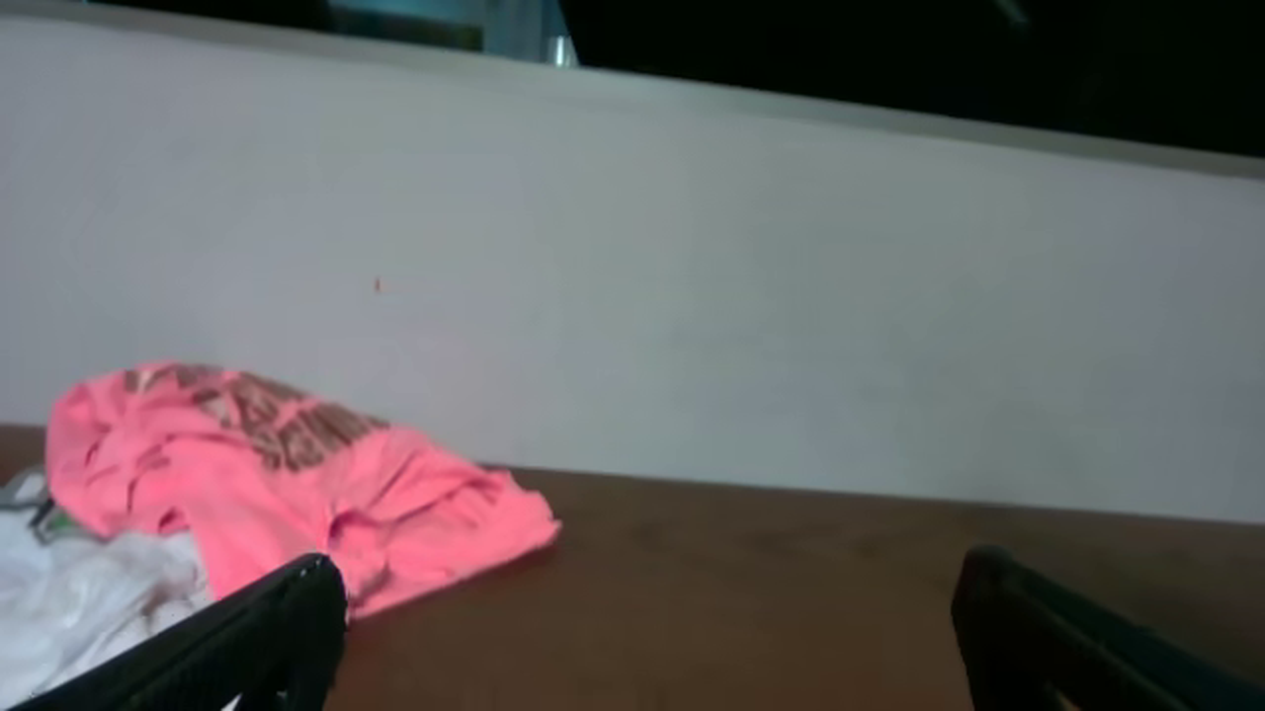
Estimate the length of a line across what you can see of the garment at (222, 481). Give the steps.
Actual size ≈ 35.2 cm
Opposite edges: (49, 420), (478, 571)
Apparent size = √((478 - 49)² + (571 - 420)²) = 455 px
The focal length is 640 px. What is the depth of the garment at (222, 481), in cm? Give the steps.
Distance from the camera = focal length · actual size / apparent size = 640 · 35.2 / 455 = 49.5 cm
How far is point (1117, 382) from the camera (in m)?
0.654
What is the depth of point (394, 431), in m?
0.578
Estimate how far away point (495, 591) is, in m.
0.459
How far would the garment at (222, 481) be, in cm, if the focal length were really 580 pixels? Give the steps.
Distance from the camera = focal length · actual size / apparent size = 580 · 35.2 / 455 = 44.9 cm
